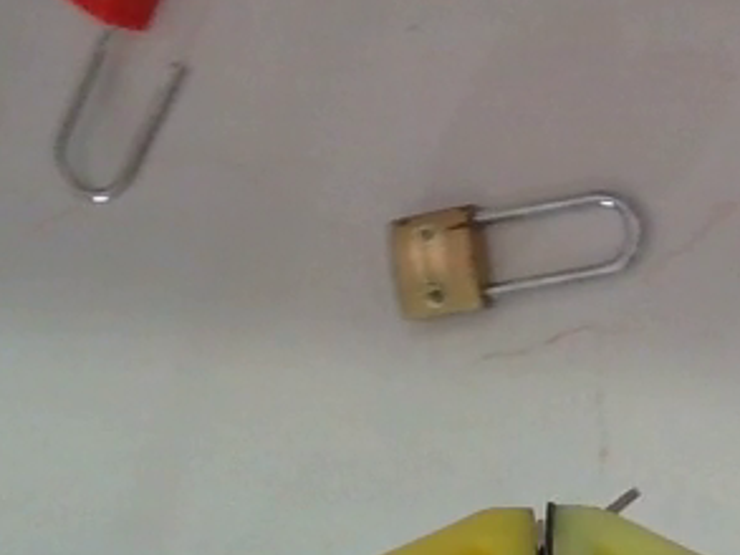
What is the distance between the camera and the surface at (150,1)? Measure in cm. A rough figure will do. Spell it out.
Thirty-four centimetres.
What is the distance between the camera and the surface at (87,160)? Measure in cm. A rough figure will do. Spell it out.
Thirty-six centimetres.
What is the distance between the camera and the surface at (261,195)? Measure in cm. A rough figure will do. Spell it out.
Thirty-two centimetres.
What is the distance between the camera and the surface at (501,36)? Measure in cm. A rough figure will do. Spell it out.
Twenty-eight centimetres.
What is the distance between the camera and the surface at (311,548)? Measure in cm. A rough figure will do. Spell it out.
Thirty-two centimetres.
